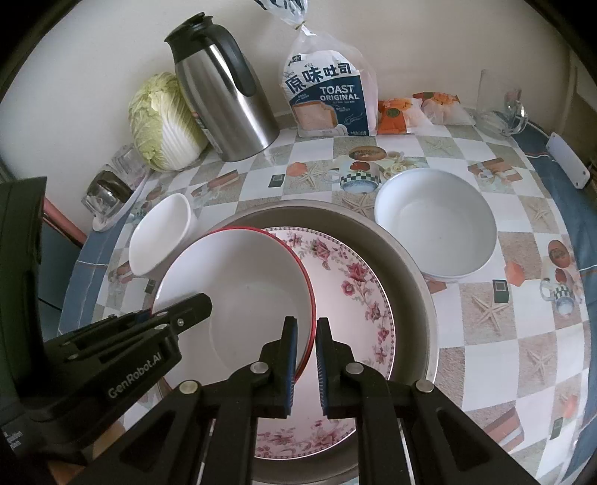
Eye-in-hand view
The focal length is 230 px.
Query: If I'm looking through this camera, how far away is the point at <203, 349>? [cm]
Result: 15.0 centimetres
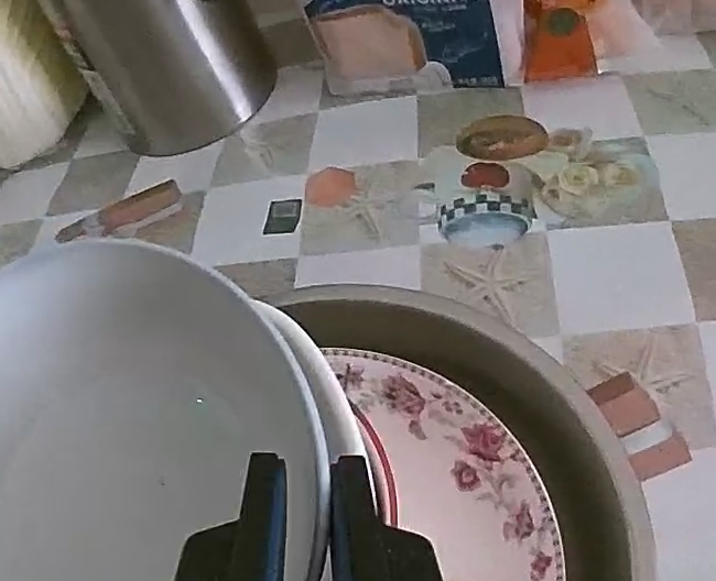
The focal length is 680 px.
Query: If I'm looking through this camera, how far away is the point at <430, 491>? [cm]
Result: 23.9 centimetres
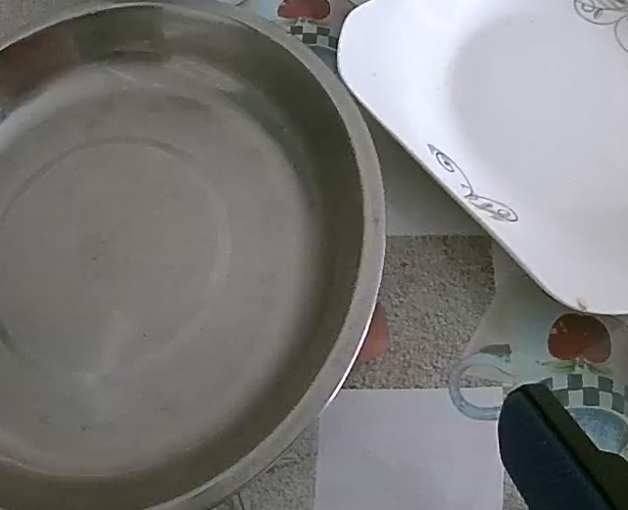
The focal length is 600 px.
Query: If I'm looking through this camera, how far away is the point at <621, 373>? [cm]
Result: 20.7 centimetres
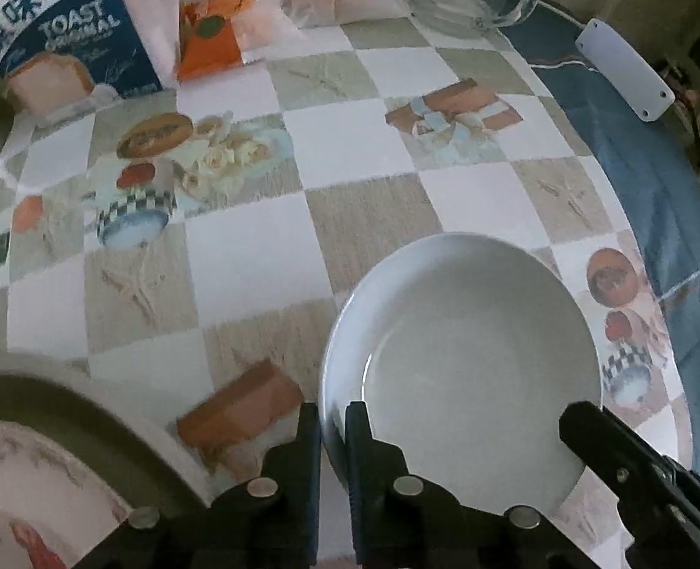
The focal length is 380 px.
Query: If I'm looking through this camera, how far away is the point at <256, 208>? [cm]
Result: 19.4 centimetres
